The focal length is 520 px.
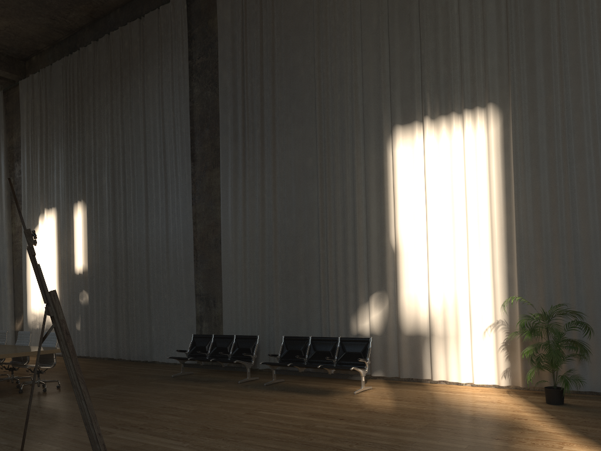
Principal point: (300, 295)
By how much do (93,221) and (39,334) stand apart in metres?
4.32

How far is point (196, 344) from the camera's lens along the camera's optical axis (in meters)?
10.7

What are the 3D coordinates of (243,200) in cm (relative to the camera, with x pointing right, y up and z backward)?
(-121, 200, -1091)

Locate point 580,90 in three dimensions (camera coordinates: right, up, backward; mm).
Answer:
(3960, 2895, -7303)

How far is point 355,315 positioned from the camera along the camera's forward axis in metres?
9.40

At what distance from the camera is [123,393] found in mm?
8627

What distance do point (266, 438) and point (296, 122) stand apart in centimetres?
675

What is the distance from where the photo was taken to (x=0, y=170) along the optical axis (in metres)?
17.1

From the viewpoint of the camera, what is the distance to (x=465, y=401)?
283 inches

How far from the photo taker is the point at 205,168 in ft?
38.9

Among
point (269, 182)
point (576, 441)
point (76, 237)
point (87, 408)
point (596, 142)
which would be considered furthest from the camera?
point (76, 237)

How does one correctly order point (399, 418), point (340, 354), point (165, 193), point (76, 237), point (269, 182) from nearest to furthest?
point (399, 418)
point (340, 354)
point (269, 182)
point (165, 193)
point (76, 237)

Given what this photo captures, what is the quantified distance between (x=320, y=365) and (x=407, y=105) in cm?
465

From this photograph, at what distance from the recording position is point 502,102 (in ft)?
26.0

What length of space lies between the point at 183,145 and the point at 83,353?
6576 mm

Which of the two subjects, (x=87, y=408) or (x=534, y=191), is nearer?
(x=87, y=408)

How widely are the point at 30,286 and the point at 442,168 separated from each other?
13.3 meters

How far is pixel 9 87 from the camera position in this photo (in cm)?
1687

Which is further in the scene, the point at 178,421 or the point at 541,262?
the point at 541,262

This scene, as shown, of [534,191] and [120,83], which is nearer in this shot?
[534,191]

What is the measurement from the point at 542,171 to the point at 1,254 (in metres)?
16.5

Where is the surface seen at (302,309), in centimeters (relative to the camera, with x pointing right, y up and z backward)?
(4, -28, -1010)

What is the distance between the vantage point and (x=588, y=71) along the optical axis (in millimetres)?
7256
